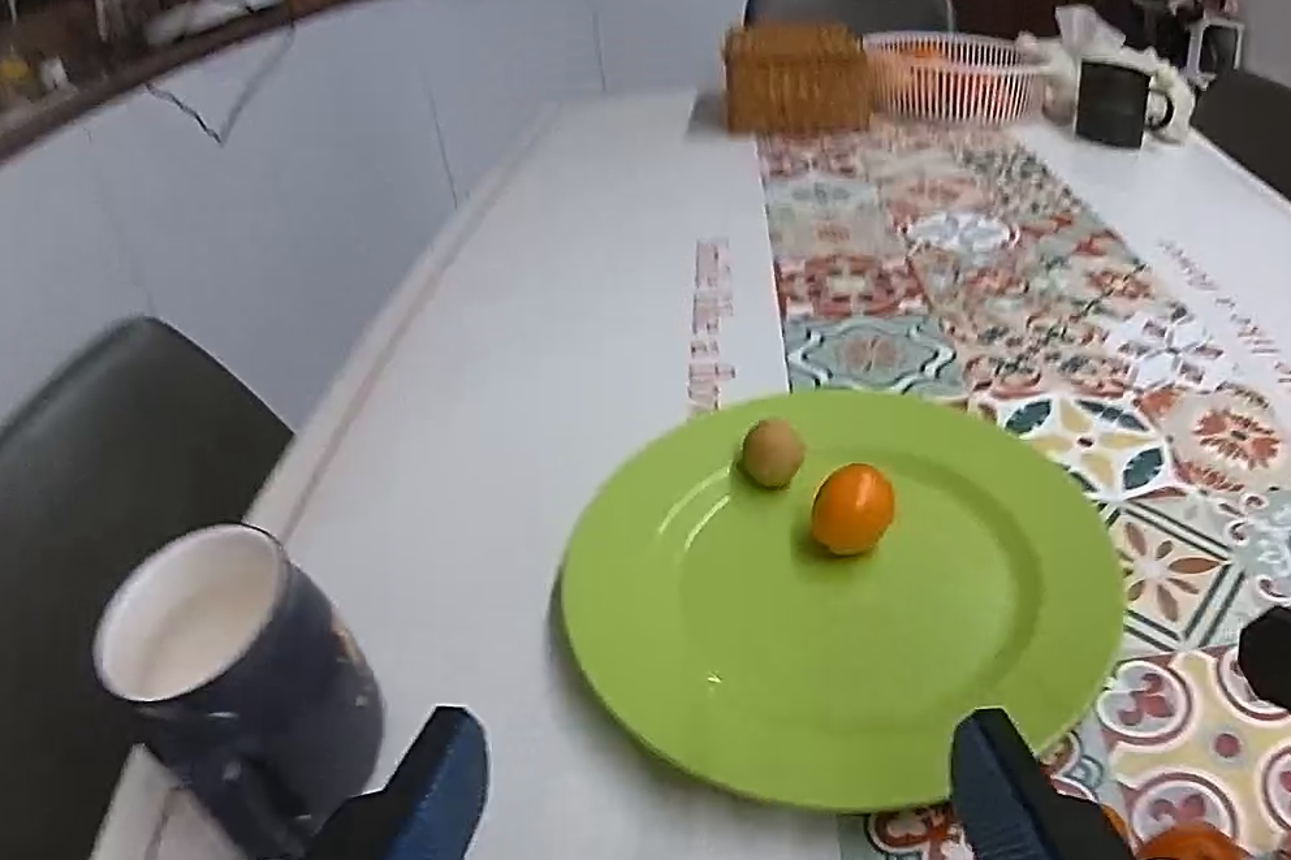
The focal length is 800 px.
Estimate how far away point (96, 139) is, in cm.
68.0
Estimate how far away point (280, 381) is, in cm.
115.1
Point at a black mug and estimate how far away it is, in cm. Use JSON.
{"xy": [254, 695], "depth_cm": 20.7}
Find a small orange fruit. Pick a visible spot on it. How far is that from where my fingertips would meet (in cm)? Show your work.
Where the fingertips would meet: pixel (717, 722), depth ~ 13.1 cm
Small orange fruit: pixel (854, 506), depth ~ 31.3 cm
Forward = object depth - fingertip depth = 31.3 - 13.1 = 18.2 cm
Right of the fingertips ~ 5.4 cm
Down from the fingertips ~ -3.7 cm
Distance = sqrt(forward**2 + right**2 + down**2) = sqrt(18.2**2 + 5.4**2 + (-3.7)**2) = 19.3 cm
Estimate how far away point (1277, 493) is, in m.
0.34
